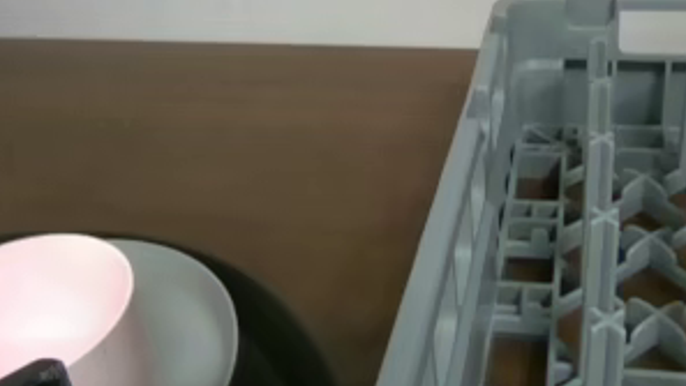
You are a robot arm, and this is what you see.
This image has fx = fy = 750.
Which object, the point at (654, 248) or the point at (33, 317), has more distance to the camera? -> The point at (654, 248).
If I drew a straight line from the point at (148, 102) to the point at (654, 248), how long would it be? -> 411 millimeters.
Give me the range from the camera to the point at (326, 262). -> 410 millimeters.
Say the depth of the point at (398, 49). -> 641 millimeters.
Report the depth difference of the point at (500, 169) with respect to the point at (481, 294). -> 72 millimeters.
Work out how far the point at (148, 102) is from the camera's viewpoint. -> 611 millimeters.
Straight-line distance, the point at (500, 169) to the point at (33, 317)? -> 219 millimeters.
Any idea how far the point at (326, 262) is from the point at (481, 294)? -> 121 millimeters.
